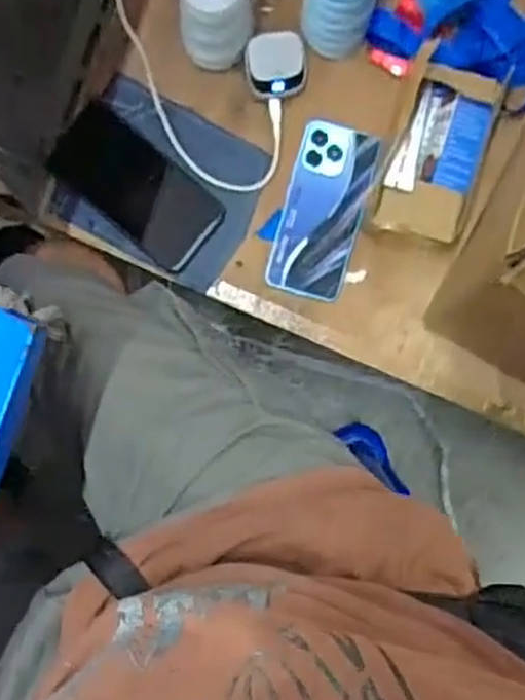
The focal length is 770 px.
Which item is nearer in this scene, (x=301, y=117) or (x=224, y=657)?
(x=224, y=657)

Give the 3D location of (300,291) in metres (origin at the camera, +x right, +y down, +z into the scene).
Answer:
(0.038, -0.056, 0.832)

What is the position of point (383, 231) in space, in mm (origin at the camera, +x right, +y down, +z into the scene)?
(120, -112, 819)

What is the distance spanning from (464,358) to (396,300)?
95 mm

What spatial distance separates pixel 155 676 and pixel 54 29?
104.7 cm

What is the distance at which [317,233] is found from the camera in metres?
0.825

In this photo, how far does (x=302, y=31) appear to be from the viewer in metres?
0.828

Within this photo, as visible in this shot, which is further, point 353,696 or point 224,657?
point 224,657

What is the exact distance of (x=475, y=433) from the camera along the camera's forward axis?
1.213m

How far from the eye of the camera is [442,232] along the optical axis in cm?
78.1

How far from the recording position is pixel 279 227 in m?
0.828

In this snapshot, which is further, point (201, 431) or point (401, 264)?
point (401, 264)

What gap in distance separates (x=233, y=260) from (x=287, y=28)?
0.223 m

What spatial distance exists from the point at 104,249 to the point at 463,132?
361 mm

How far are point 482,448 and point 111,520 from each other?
786mm

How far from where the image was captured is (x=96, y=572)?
0.518 m

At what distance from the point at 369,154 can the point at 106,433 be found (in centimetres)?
42.4

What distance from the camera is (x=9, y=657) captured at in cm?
52.9

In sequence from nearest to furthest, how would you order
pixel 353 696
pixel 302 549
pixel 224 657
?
1. pixel 353 696
2. pixel 224 657
3. pixel 302 549

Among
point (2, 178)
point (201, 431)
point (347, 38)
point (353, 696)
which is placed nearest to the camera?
point (353, 696)

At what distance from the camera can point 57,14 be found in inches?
45.85

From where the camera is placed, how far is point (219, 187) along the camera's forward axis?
33.02 inches

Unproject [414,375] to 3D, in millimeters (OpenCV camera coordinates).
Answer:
(159, 31, 829)
